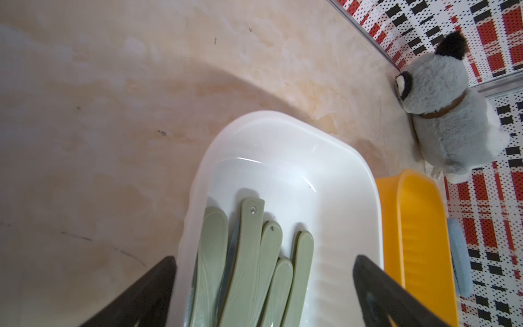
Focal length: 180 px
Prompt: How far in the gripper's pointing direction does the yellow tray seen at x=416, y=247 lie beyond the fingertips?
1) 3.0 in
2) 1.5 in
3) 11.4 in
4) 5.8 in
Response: 4)

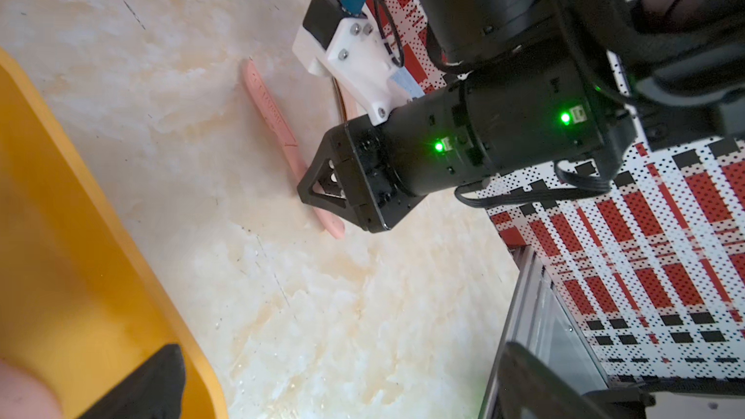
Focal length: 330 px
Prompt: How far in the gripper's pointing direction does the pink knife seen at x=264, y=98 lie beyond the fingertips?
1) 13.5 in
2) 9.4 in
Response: 2)

